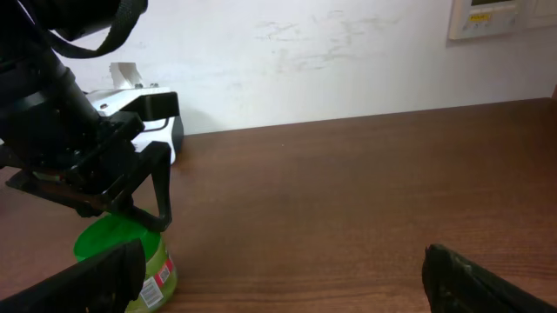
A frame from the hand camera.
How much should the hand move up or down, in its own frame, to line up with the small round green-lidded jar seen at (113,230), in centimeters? down by 9.4 cm
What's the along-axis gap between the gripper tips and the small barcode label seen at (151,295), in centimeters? 10.6 cm
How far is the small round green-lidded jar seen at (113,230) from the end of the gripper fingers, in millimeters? 214 mm
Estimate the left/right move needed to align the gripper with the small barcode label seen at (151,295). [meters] left by 0.113 m
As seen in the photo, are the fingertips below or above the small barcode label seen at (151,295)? above
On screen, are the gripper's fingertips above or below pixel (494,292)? above
